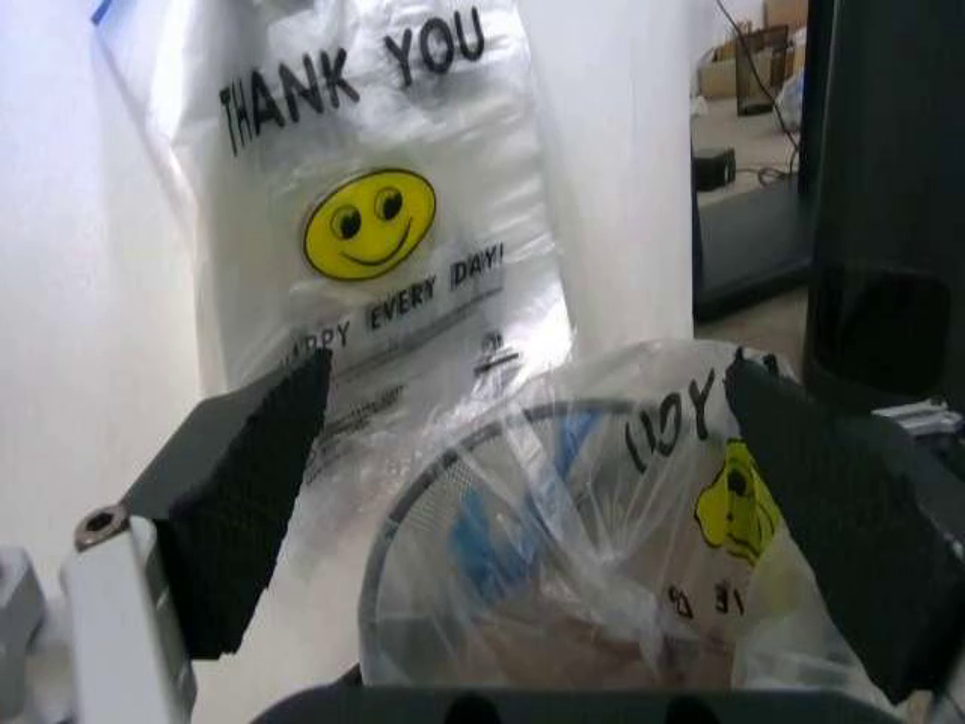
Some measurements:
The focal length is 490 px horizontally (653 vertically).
Prompt: What is the true length of the yellow smiley at (367, 227), not its size in pixels in centimetres? Leave out the unit.
Response: 10.6

Prompt: Give me the depth of the yellow smiley at (367, 227). Answer in centimetres. Leave out the unit.
Response: 38.5

